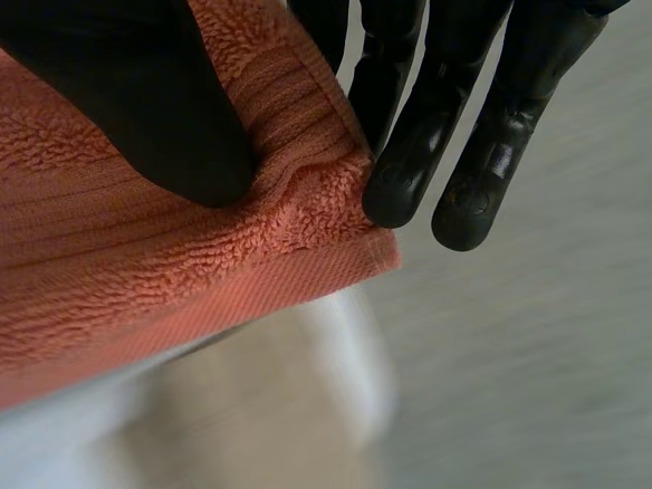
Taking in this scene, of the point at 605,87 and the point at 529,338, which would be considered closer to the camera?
the point at 605,87

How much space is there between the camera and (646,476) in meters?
0.570

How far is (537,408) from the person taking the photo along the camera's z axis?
60.6 centimetres

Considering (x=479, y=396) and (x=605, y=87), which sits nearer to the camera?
(x=605, y=87)

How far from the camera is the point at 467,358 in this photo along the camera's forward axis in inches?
24.82

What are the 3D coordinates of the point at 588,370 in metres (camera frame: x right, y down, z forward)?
(0.342, 0.163, 0.569)

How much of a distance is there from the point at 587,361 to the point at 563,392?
2.19 inches

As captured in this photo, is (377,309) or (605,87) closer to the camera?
(605,87)

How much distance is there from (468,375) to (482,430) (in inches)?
3.43

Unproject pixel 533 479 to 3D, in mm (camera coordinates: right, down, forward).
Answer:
(296, 337, 629)

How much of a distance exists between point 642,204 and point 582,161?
0.274 feet

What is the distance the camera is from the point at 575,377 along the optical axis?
578 mm

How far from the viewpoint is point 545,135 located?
532mm

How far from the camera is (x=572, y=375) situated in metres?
0.579

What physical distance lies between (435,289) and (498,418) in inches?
8.11

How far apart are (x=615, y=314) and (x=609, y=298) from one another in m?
0.021

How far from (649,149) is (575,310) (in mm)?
211

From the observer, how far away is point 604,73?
19.50 inches

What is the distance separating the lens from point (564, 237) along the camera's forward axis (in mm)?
548

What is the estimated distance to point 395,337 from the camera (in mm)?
664

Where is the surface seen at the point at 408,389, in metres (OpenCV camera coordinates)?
(0.124, 0.219, 0.669)
